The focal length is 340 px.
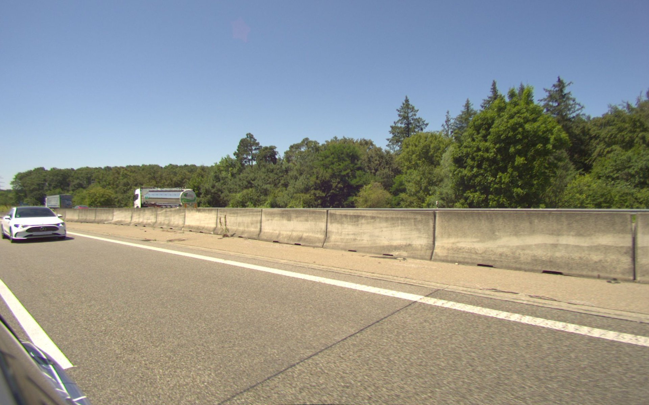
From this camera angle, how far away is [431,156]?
2343 inches

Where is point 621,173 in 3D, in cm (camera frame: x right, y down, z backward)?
(3564, -318, -3977)

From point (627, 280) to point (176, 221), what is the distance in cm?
1819

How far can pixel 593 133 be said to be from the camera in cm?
4746

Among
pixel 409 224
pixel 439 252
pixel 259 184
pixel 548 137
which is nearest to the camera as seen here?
pixel 439 252

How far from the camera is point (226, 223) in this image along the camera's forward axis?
14.7 meters

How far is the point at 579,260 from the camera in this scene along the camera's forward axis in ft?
20.2

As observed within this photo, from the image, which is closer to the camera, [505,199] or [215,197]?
[505,199]

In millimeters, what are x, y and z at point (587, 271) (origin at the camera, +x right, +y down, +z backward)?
(4745, 1213, -5960)

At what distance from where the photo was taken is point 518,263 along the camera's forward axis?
6734mm

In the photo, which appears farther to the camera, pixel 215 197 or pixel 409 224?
pixel 215 197

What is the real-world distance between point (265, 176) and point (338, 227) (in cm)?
5271

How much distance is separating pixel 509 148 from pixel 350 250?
2259 centimetres

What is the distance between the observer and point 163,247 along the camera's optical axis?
39.5 ft

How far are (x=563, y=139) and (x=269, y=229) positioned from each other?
25.2 meters

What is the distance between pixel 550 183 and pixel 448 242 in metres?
23.6

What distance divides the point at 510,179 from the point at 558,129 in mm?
4601

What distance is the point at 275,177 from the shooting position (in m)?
64.0

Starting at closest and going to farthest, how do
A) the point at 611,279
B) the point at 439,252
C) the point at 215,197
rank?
the point at 611,279 → the point at 439,252 → the point at 215,197

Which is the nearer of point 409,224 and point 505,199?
point 409,224

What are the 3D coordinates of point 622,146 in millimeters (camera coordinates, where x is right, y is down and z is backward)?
(40238, -7061, -44838)

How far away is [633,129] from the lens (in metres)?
43.7

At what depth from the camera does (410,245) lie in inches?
330
